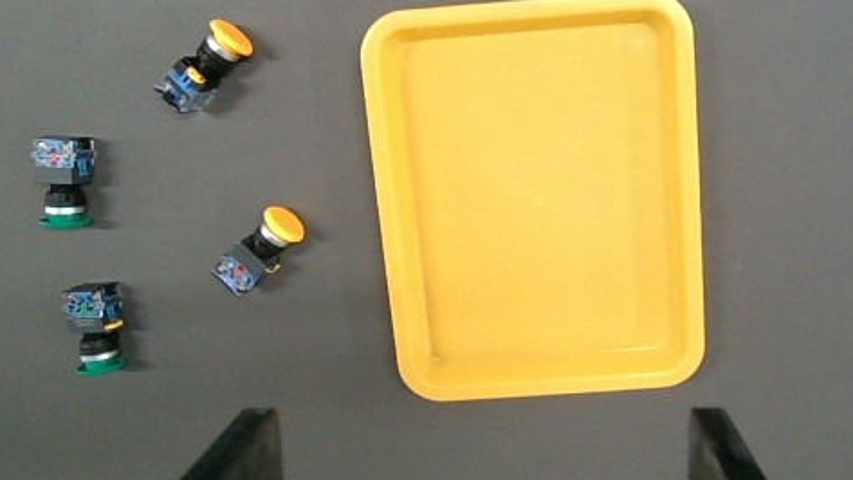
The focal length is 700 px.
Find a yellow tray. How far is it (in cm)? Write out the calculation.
Position in the image: (534, 121)
Edges: (524, 1), (551, 392)
Size in the image = sqrt((551 - 524)^2 + (392 - 1)^2) = 392 px
Actual size: about 33.4 cm
Distance = focal length * actual size / size in the image = 700 * 33.4 / 392 = 59.6 cm
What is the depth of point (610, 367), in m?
0.618
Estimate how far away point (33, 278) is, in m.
0.636
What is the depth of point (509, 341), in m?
0.631
